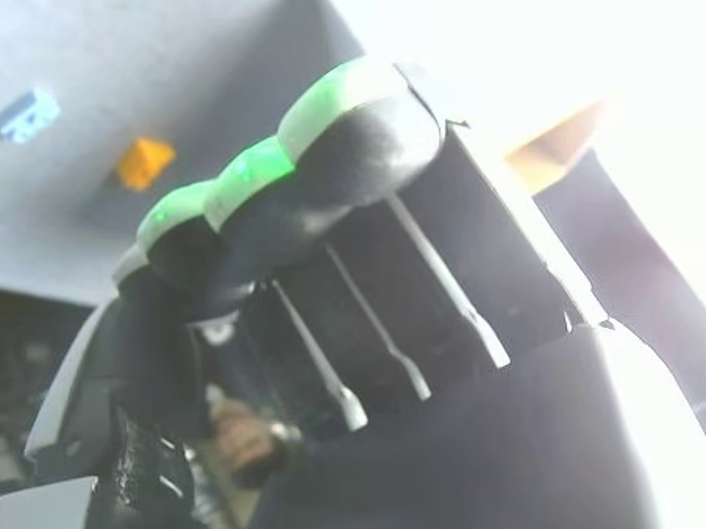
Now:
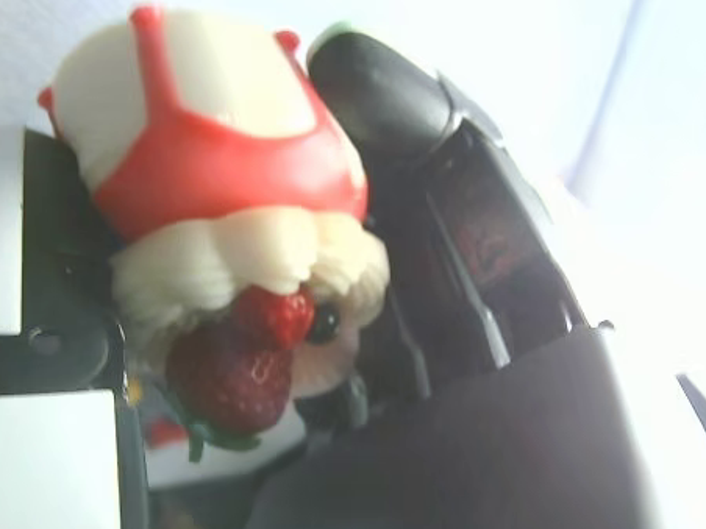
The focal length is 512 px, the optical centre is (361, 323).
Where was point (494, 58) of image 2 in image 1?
out of view
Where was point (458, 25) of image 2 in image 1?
out of view
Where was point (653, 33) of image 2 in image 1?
out of view
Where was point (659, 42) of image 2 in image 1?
out of view
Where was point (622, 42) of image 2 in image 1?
out of view
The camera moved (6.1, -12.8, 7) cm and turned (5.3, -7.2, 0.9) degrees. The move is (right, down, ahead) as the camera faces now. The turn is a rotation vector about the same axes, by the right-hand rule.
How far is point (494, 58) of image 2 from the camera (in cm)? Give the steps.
Match in image 1: out of view, so can't triangulate
Depth by eye ≈ 27.0 cm
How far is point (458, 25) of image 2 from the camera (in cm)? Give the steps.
Match in image 1: out of view, so can't triangulate
Depth by eye ≈ 23.7 cm
